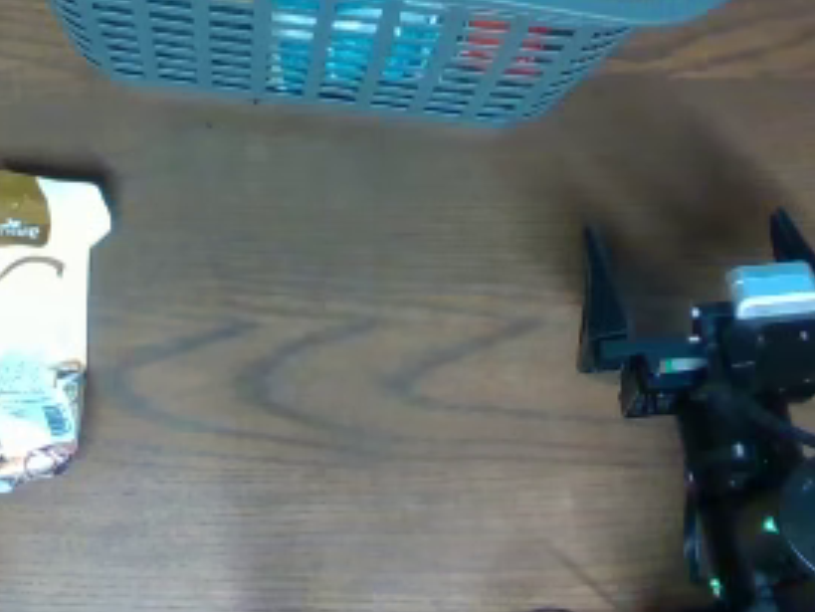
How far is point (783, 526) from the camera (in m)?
0.600
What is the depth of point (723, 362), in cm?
69.7
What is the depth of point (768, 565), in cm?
63.1
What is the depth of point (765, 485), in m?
0.628
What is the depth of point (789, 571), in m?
0.619
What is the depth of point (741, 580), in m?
0.666
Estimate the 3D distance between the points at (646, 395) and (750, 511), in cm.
9.2
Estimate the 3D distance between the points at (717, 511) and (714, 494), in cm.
1.6
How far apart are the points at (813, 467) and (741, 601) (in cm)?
10.8
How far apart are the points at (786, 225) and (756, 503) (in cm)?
18.0
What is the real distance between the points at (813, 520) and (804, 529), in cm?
0.6
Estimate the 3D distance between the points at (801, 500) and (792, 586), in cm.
4.6
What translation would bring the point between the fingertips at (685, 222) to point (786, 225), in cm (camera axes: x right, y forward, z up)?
4.9, -1.9, -0.1
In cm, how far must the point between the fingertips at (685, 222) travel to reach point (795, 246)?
5.9
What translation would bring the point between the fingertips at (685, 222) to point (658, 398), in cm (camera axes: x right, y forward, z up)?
-2.9, -4.3, -9.2
